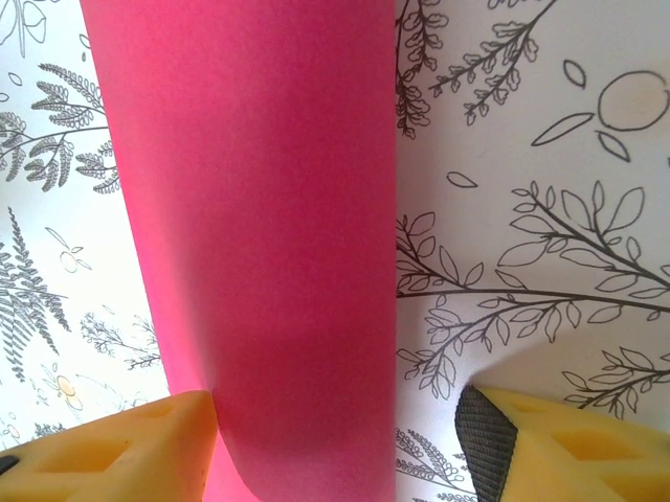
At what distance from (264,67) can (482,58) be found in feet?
0.118

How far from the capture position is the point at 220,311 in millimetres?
83

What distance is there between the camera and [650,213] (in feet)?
0.214

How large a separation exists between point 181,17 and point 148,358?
4.42 inches

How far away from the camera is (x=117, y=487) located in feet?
0.180

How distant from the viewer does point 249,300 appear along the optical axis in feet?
0.260

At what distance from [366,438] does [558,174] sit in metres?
0.069

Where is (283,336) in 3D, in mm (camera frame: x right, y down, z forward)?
(-11, 17, 80)

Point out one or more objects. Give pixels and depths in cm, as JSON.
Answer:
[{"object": "paper", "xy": [263, 209], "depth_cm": 7.1}]

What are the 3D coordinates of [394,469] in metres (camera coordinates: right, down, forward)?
(0.015, 0.057, 0.107)

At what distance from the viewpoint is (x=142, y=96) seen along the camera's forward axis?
7.5 cm

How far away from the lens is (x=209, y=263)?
0.264ft

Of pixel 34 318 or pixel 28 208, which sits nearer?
pixel 28 208

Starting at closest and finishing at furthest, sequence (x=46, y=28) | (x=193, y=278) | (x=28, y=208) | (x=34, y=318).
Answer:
(x=193, y=278) < (x=46, y=28) < (x=28, y=208) < (x=34, y=318)

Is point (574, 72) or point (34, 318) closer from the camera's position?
point (574, 72)

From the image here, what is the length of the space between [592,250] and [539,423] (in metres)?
0.032

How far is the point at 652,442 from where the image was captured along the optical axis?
64mm

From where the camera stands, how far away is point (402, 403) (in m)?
0.100
